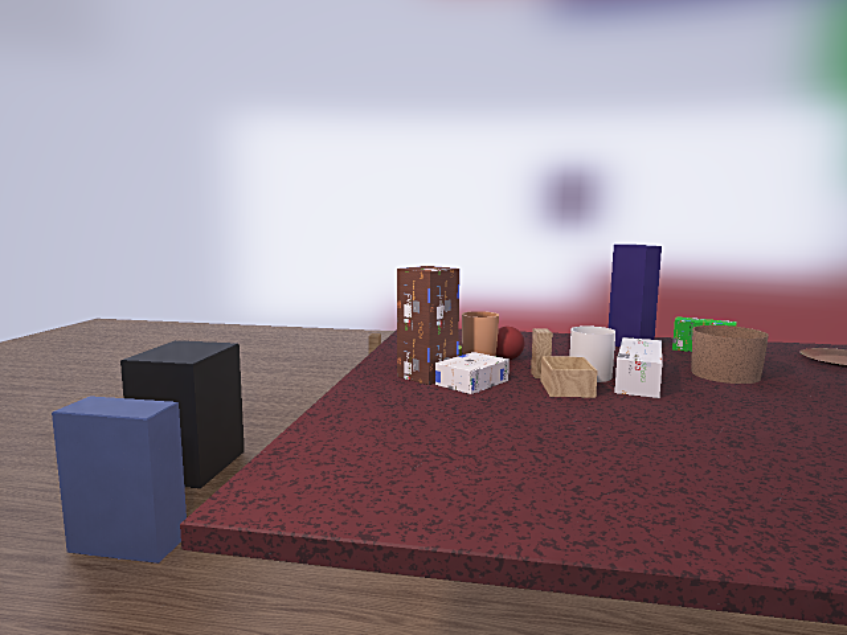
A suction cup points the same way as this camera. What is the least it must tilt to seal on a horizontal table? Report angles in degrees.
About 80°.
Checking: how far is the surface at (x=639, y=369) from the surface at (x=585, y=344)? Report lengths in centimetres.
About 10.7 cm.
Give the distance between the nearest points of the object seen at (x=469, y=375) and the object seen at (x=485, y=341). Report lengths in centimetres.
About 2.9 cm.
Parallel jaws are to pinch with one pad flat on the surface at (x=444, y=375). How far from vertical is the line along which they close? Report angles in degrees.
About 90°.
